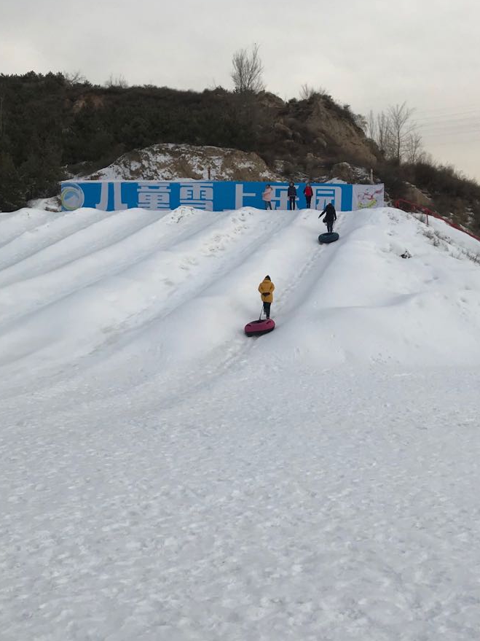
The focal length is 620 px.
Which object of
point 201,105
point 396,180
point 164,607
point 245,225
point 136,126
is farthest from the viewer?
point 201,105

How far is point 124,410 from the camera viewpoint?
10.9 meters

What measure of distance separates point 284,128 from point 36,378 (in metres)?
35.7

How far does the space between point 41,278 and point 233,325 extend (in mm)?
6665

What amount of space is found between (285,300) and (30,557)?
1373 centimetres

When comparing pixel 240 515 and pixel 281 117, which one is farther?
pixel 281 117

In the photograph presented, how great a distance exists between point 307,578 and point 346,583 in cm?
30

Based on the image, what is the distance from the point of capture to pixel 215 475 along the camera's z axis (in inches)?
291

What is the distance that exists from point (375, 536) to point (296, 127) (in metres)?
44.5

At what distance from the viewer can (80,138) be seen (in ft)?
142

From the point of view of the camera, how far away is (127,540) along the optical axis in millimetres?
5730

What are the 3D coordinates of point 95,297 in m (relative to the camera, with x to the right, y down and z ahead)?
(-3.92, -0.69, 17.31)

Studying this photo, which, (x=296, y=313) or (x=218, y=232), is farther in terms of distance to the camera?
(x=218, y=232)

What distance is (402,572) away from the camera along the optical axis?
4888mm

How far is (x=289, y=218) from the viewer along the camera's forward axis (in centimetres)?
2643

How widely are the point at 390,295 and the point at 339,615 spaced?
14468mm

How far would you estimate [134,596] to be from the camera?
478 centimetres

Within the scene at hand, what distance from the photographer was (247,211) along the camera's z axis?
89.0ft

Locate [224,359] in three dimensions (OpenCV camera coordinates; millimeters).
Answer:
(-329, 845, 14447)

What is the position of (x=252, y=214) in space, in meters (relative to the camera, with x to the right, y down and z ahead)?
(0.55, -4.72, 26.99)

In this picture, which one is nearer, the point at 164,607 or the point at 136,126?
the point at 164,607

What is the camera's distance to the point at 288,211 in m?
27.8

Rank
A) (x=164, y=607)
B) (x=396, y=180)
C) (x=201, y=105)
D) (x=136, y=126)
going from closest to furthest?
(x=164, y=607) < (x=396, y=180) < (x=136, y=126) < (x=201, y=105)
